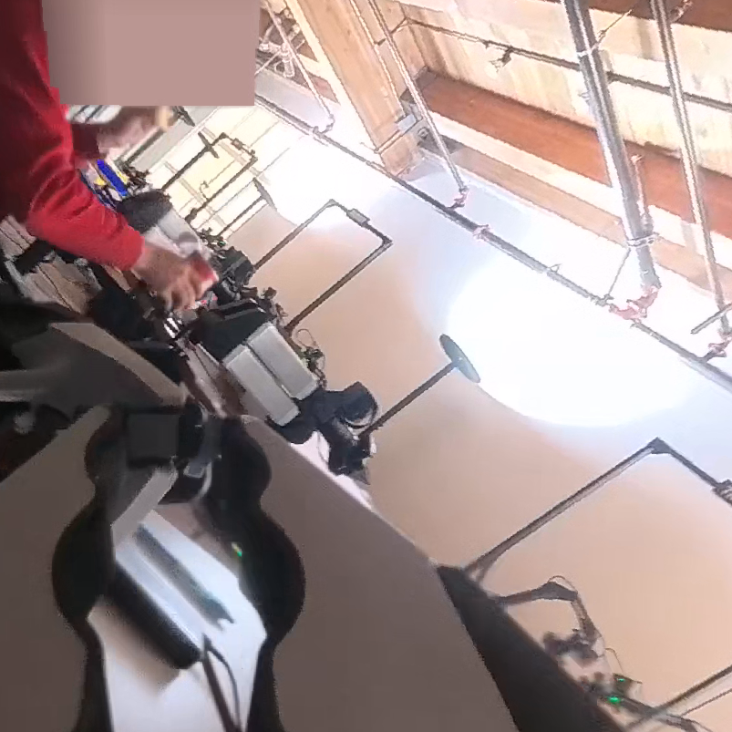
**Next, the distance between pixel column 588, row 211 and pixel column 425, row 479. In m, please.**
2.15 m

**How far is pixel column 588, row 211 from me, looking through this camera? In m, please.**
5.68 m

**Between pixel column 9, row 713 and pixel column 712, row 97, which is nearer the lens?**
pixel column 9, row 713

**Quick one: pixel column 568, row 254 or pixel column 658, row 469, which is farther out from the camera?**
pixel column 568, row 254

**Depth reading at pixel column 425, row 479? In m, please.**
4.94 m

